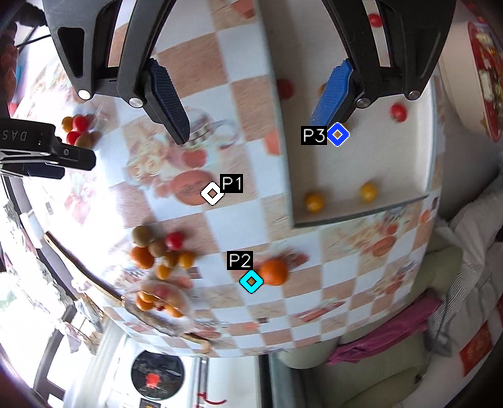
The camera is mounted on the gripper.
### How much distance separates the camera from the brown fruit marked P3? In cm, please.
16.3 centimetres.

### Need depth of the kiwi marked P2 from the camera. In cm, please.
24.1 centimetres.

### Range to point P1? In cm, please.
21.3 centimetres.

